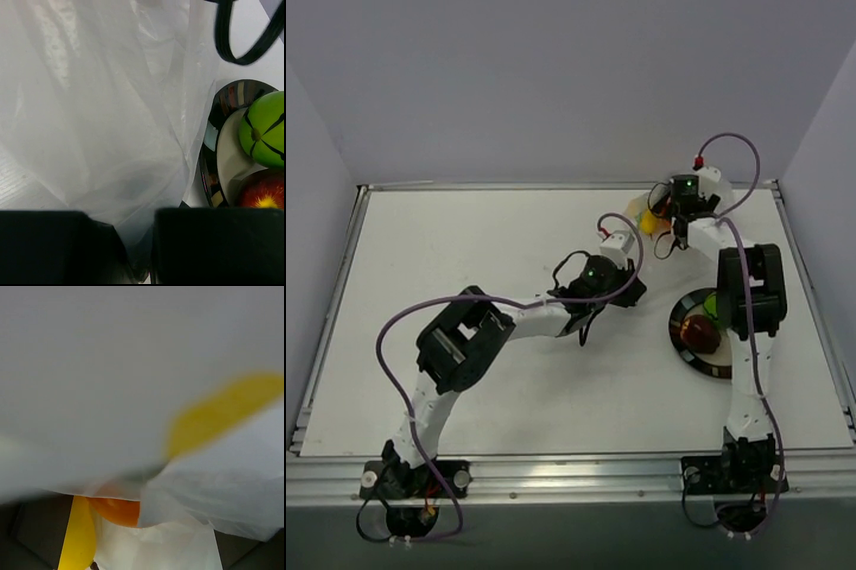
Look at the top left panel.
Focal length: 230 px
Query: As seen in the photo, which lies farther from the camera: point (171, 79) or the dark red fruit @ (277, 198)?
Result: Point (171, 79).
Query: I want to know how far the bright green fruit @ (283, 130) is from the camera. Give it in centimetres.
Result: 20.0 cm.
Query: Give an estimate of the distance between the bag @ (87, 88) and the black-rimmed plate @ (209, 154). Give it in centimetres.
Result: 13.3 cm.
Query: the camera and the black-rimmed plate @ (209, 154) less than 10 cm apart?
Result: No.
